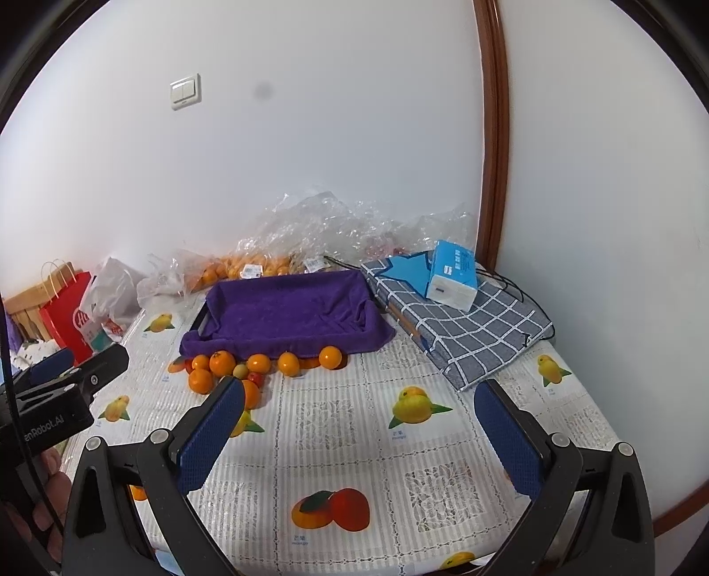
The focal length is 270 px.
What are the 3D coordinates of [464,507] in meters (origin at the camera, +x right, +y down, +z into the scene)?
(0.113, 0.222, 0.217)

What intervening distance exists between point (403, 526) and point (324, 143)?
0.73 m

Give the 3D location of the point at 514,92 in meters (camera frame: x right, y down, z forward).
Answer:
(0.393, -0.531, 0.454)

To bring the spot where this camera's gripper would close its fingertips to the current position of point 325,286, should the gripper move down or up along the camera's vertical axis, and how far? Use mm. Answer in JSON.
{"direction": "up", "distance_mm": 68}

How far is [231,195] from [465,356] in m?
0.65

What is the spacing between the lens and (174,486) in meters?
0.05

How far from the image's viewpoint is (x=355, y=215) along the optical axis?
26.24 inches

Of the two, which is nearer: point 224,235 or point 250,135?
point 250,135

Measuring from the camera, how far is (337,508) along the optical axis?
227mm

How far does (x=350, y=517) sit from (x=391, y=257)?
49.3 cm

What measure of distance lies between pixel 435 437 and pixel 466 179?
657mm

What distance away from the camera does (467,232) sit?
0.73 meters

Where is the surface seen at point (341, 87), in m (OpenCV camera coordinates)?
(-0.043, -0.515, 0.507)

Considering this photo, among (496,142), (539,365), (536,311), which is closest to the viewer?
(539,365)

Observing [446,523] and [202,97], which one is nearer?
[446,523]

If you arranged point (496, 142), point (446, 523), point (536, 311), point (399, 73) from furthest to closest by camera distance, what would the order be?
point (496, 142) > point (399, 73) > point (536, 311) > point (446, 523)

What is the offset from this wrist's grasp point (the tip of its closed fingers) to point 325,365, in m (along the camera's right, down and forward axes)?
(-0.053, 0.058, 0.267)

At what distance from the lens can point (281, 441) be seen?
0.30m

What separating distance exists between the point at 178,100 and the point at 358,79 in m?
0.47

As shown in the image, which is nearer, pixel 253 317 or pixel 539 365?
pixel 539 365

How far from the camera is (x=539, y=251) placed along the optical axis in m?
0.55

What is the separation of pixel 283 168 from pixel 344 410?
1.865ft

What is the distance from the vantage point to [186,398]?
342 mm

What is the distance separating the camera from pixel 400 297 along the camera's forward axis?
0.46 meters

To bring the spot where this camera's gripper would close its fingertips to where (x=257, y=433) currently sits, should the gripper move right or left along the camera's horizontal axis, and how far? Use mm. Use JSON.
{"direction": "left", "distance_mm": 132}

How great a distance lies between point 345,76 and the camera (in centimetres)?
49.1

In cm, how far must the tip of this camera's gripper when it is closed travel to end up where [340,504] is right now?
20.8
